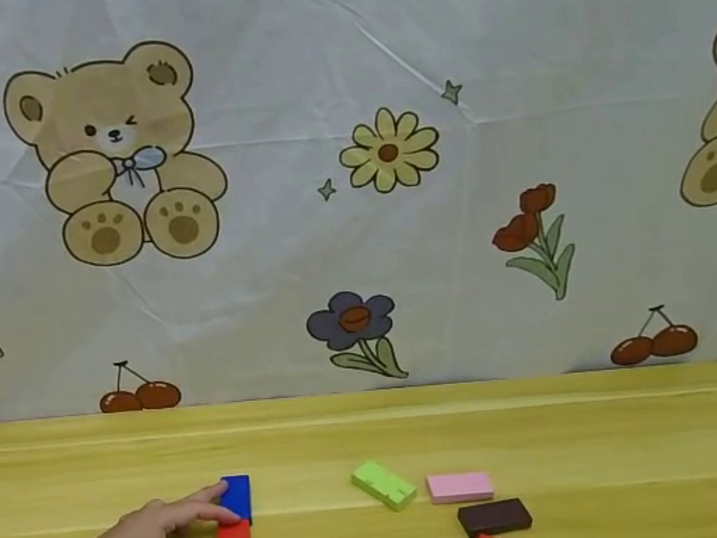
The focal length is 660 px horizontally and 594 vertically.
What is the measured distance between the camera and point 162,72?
0.574 meters

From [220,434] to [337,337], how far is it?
179mm

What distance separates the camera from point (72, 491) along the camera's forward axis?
619 mm

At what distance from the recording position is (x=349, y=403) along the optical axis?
2.516ft

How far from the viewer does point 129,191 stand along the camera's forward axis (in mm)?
623

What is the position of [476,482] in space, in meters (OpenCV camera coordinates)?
(0.116, 0.234, 0.643)

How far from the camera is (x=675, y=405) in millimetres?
776

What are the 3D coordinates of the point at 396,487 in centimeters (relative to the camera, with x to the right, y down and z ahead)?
(3.8, 23.8, 63.3)

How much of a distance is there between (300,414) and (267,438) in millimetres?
59

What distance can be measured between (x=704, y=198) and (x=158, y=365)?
609mm

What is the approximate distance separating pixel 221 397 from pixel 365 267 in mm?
253

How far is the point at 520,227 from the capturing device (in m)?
0.715

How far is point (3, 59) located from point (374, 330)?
457 mm

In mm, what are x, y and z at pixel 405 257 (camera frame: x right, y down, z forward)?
(47, -11, 704)

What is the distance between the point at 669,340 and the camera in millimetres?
834

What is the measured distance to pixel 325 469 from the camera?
0.654m

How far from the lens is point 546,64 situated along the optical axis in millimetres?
623
